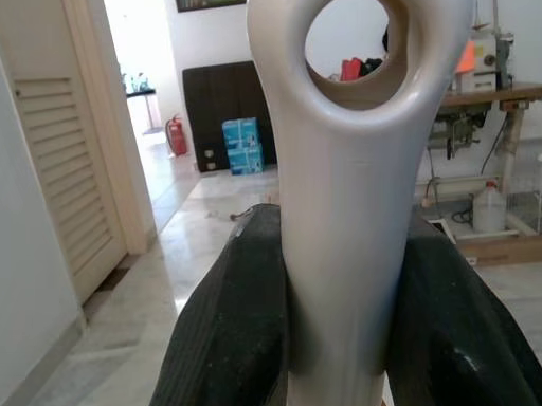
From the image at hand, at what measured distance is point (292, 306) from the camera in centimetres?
7.3

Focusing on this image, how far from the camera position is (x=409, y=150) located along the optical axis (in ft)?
0.198

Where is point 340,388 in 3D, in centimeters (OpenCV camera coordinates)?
(1.3, 3.5, 8.1)

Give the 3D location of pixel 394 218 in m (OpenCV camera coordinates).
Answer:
(0.018, 0.002, 0.063)

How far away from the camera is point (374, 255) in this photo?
6.5 centimetres

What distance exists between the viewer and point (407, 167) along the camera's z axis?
0.201ft

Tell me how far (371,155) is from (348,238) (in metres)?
0.013

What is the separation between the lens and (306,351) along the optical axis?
0.077m

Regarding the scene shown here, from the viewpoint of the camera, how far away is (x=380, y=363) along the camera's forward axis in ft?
0.264

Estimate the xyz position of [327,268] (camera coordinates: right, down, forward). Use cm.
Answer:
(0.9, 1.0, 6.6)

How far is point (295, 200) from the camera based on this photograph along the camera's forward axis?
6.5cm

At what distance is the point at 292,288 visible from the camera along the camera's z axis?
0.233ft

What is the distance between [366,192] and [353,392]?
0.043 metres

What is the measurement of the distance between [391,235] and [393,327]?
21 millimetres

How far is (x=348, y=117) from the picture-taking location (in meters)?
0.058

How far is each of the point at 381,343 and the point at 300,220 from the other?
2.9cm
